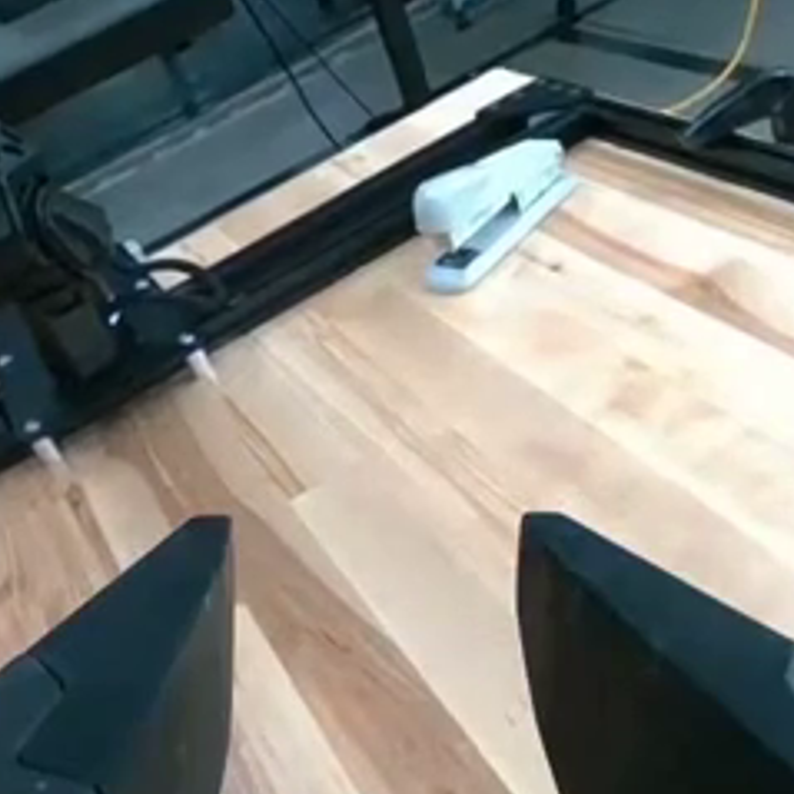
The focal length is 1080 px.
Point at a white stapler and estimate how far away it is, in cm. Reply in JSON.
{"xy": [483, 204], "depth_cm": 64.7}
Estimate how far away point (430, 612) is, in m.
0.444
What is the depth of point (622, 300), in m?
0.570
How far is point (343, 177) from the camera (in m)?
0.821
